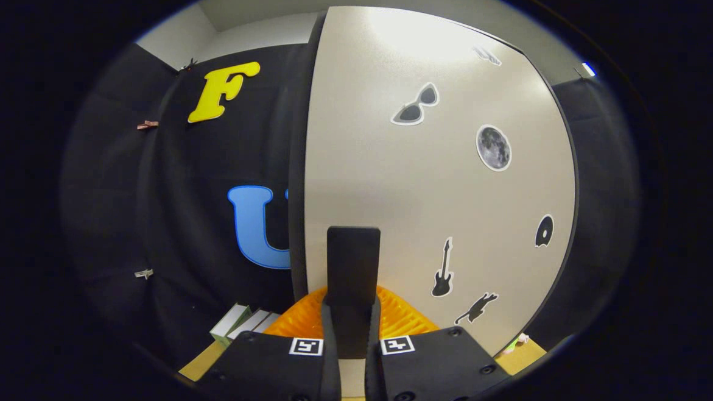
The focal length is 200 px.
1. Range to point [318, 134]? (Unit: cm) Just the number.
14
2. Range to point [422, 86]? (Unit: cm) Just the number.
13
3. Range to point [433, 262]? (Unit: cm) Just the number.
14
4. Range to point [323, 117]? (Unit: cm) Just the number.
13
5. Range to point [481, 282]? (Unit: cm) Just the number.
15
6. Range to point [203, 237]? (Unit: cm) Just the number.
59
